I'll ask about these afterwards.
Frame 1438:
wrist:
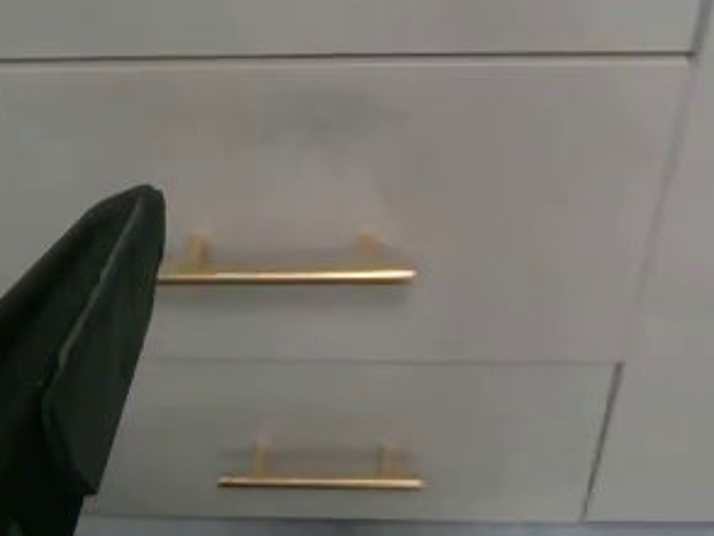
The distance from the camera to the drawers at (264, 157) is 400 mm.
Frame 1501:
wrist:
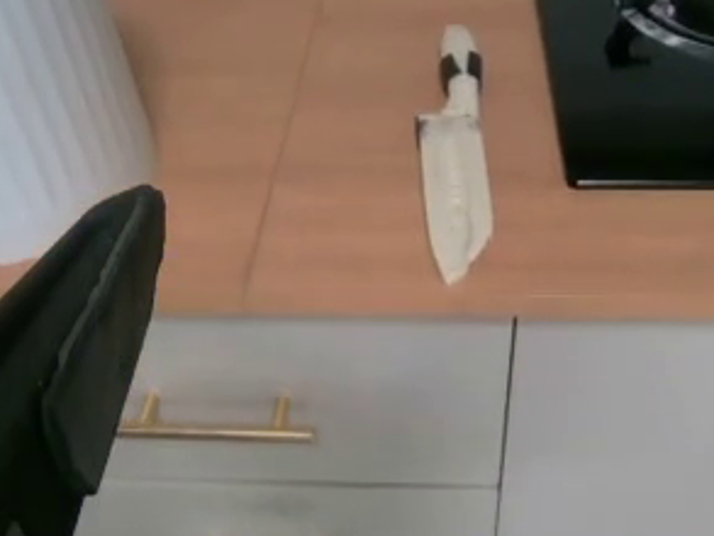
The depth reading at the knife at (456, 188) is 492 mm.
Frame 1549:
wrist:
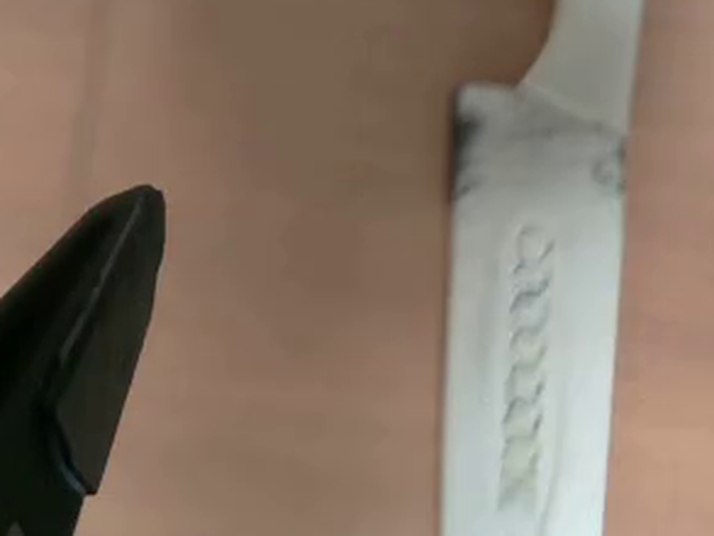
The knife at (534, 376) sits 211 mm from the camera.
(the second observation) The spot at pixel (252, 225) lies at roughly 501 mm from the camera.
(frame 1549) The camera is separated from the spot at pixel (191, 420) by 226 mm.
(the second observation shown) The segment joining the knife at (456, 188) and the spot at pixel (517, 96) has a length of 125 mm.
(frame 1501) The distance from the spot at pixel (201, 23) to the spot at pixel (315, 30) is 102 mm.
